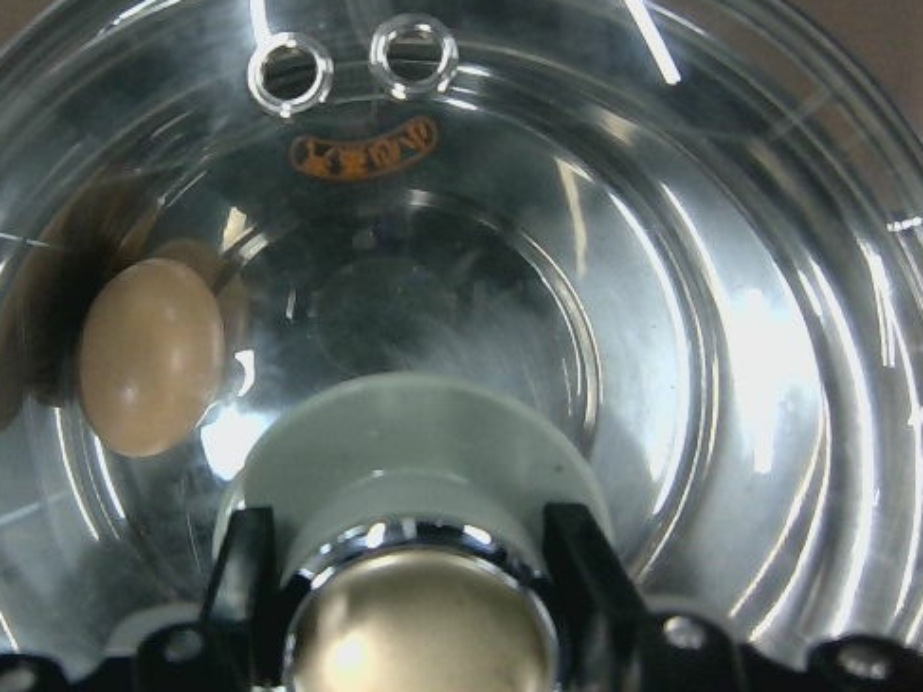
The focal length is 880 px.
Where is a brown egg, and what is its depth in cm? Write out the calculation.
Location: (154, 327)
Opposite edges: (151, 260), (151, 454)
Size in pixels = 454 − 260 = 194 px
Physical size ≈ 5.6 cm
Depth = focal length × physical size ÷ size in pixels = 880 × 5.6 ÷ 194 = 25.4 cm
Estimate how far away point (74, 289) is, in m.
0.24
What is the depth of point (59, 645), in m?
0.22
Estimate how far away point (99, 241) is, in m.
0.24
